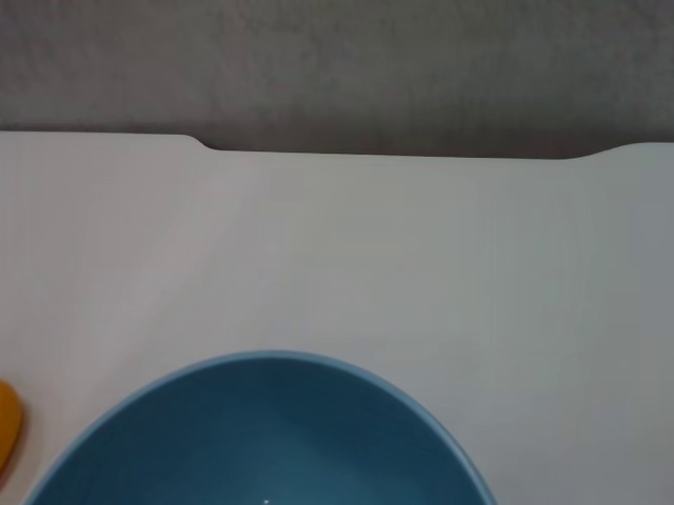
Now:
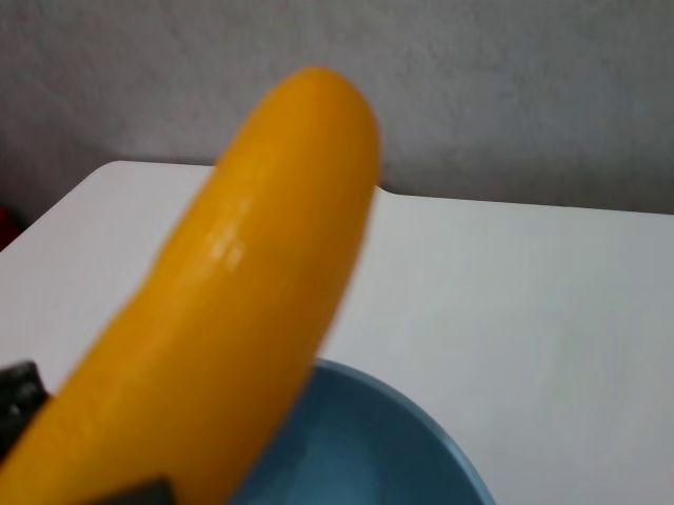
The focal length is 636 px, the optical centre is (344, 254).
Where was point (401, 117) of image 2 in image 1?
[219, 76]
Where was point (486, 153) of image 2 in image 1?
[296, 110]
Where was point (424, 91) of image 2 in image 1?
[237, 50]
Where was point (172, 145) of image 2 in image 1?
out of view
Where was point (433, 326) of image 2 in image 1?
[241, 256]
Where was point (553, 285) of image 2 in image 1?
[345, 217]
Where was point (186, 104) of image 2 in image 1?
[10, 67]
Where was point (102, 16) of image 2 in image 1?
out of view
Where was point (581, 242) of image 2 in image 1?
[371, 182]
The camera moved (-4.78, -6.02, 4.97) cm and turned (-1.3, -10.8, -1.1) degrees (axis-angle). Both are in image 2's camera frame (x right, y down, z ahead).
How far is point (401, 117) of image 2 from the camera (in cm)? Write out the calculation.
In image 1: (219, 76)
Lens distortion: small
Corrected for the turn = (219, 76) rotated by (1.3, 10.8, 1.1) degrees = (344, 63)
Parallax in x = 344 - 401 = -57 px
Pixels from centre = 344 - 344 = 0 px
Depth = (focal length * move right - pixels from centre * move ahead) / parallax = (636 * (-4.78) - 0 * 4.97) / (-57) = (-3040.08 - 0) / (-57) = -3040.08 / (-57) = 53.3 cm
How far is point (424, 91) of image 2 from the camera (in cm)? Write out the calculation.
In image 1: (237, 50)
Lens distortion: small
Corrected for the turn = (237, 50) rotated by (1.3, 10.8, 1.1) degrees = (362, 36)
Parallax in x = 362 - 424 = -62 px
Pixels from centre = 362 - 344 = 18 px
Depth = (focal length * move right - pixels from centre * move ahead) / parallax = (636 * (-4.78) - 18 * 4.97) / (-62) = (-3040.08 - 89.46) / (-62) = -3129.54 / (-62) = 50.5 cm
